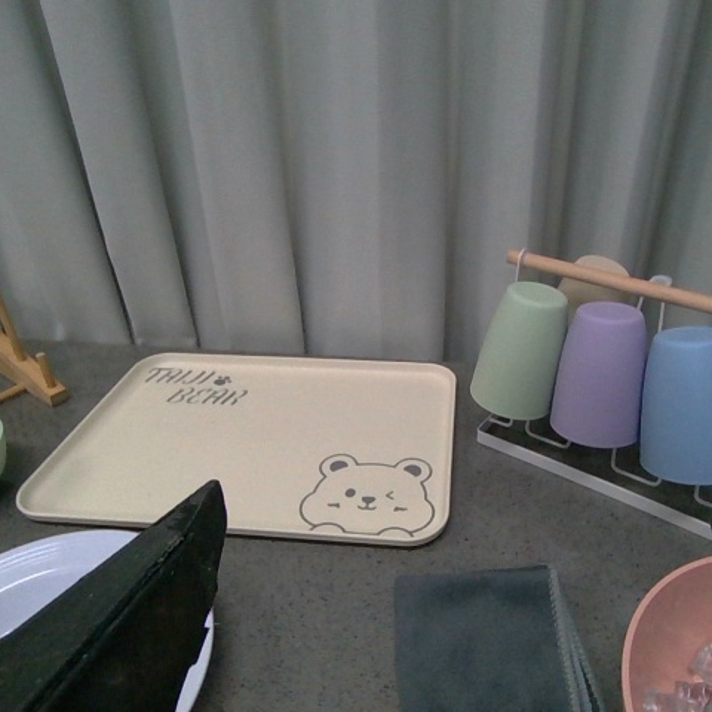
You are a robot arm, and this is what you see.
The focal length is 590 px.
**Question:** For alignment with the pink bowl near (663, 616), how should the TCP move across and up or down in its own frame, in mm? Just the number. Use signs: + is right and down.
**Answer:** 135, 219

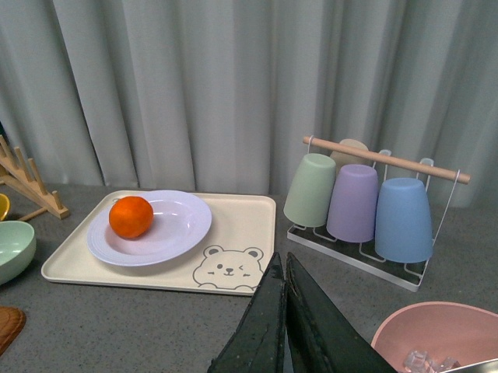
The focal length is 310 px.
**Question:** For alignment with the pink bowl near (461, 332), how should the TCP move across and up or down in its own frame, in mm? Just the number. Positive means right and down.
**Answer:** 221, 230

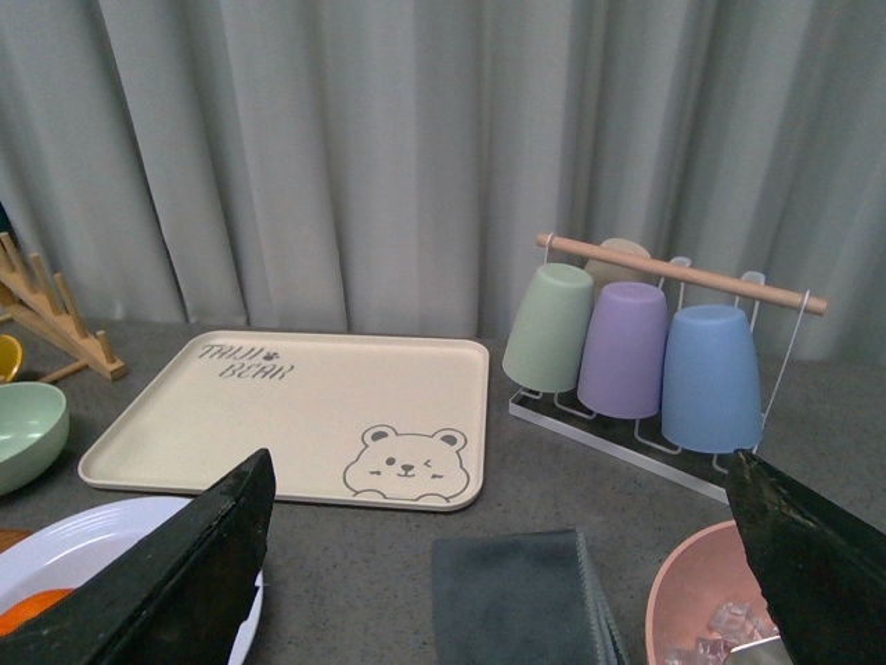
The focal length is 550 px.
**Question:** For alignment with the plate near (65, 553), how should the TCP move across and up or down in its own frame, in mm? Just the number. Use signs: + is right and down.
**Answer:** -291, 273

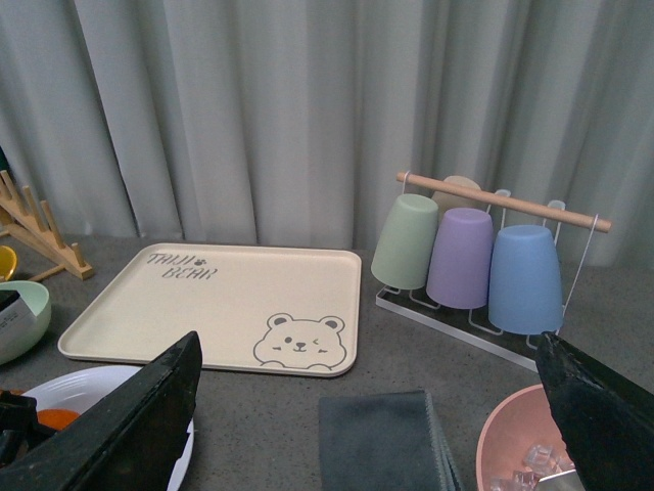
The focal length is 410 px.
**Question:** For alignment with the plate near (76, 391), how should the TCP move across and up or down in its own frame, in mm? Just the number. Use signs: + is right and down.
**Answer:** -274, 271

